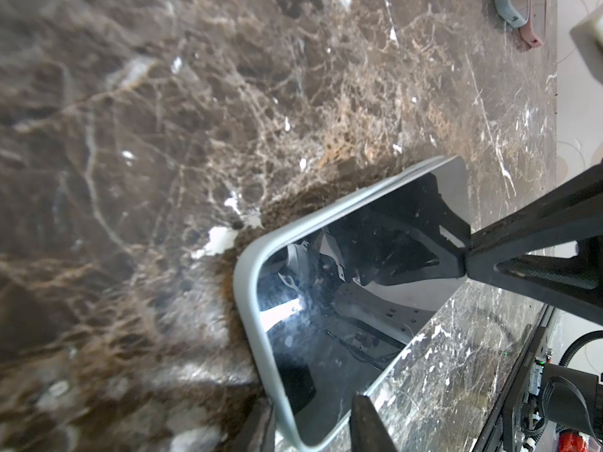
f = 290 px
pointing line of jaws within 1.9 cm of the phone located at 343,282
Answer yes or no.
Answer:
No
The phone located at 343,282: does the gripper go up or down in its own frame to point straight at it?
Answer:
For pointing at the phone located at 343,282, the required vertical shift in gripper coordinates is up.
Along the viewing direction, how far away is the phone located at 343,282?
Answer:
Measured from the camera, the phone located at 343,282 is 10.8 cm away.
